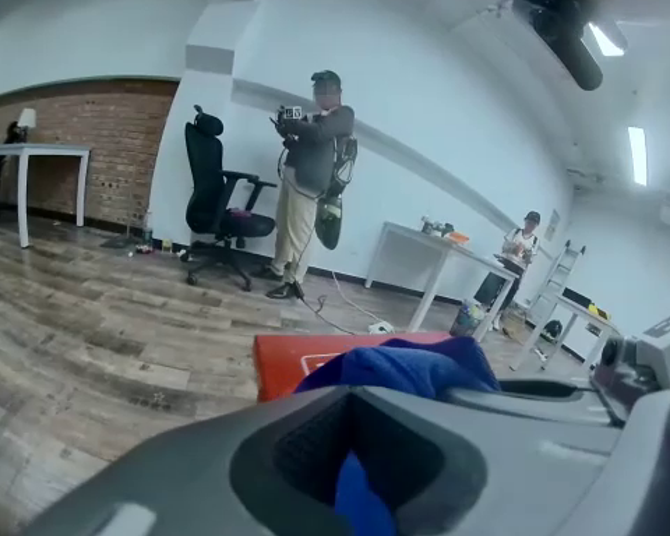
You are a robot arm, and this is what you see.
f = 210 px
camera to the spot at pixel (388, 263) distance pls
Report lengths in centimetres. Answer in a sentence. From where the picture was taken, the spot at pixel (388, 263) is about 223.5 cm away.
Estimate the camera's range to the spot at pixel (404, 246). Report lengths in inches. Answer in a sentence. The spot at pixel (404, 246) sits 87.1 in from the camera.
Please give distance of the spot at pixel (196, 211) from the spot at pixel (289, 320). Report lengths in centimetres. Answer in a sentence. distance from the spot at pixel (196, 211) to the spot at pixel (289, 320) is roughly 88.5 cm
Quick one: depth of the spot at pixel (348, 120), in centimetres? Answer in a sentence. The z-distance from the camera to the spot at pixel (348, 120) is 113.1 cm.
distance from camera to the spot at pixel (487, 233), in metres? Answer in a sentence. The spot at pixel (487, 233) appears at a camera distance of 2.435 m.
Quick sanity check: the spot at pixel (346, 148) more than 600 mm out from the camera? yes
